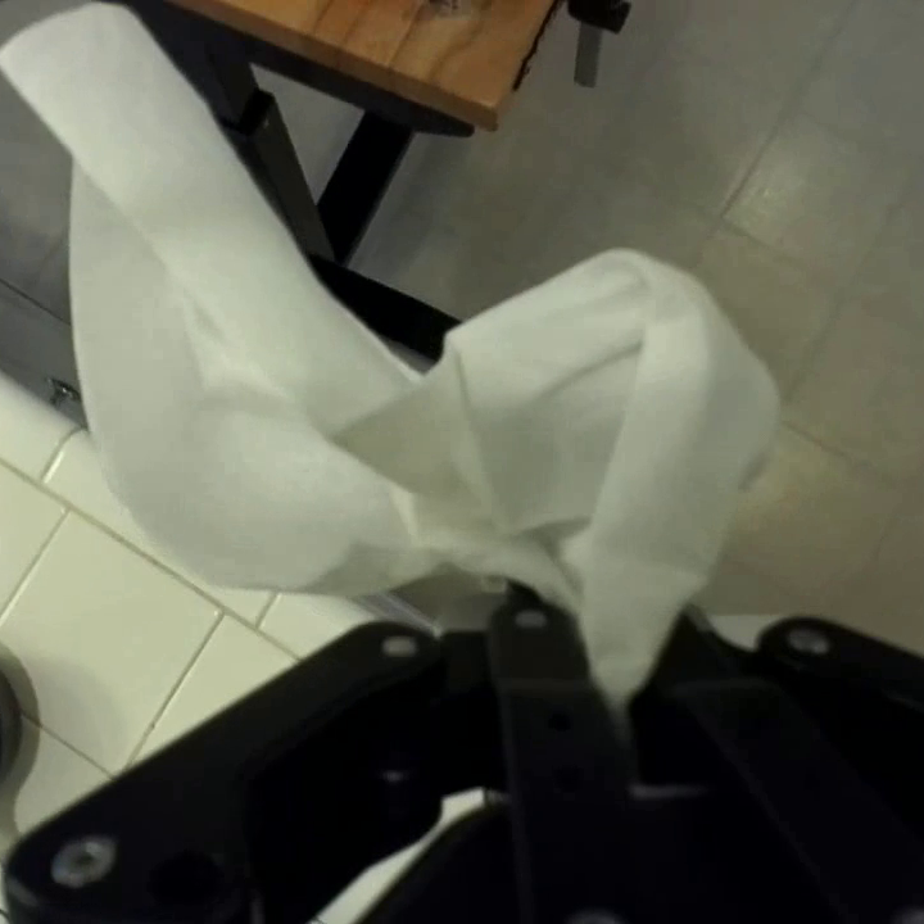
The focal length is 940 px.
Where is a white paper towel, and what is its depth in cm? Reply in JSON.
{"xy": [331, 472], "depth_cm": 16.0}
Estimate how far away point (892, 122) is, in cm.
146.9
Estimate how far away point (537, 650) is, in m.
0.121
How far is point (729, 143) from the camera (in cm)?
149.2
